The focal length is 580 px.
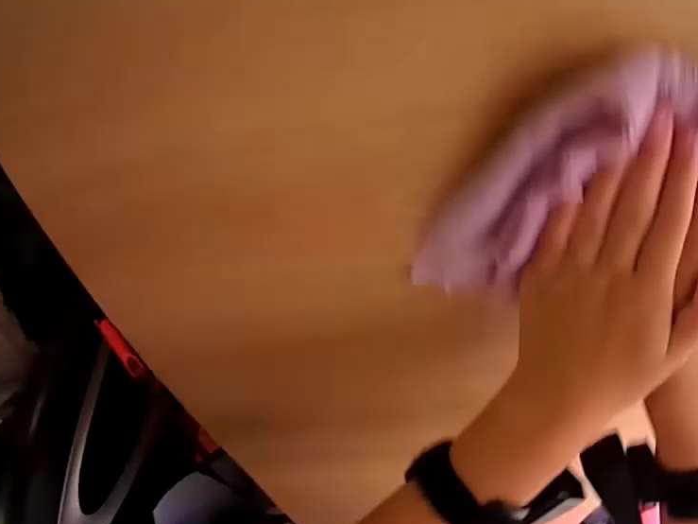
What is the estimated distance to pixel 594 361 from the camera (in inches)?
9.87

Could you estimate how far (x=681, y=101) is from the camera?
18.0 centimetres

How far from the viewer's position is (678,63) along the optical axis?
171mm

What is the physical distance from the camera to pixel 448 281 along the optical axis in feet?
0.95

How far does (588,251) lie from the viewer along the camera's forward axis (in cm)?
23.8

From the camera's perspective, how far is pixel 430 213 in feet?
0.82

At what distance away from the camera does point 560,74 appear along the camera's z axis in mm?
180
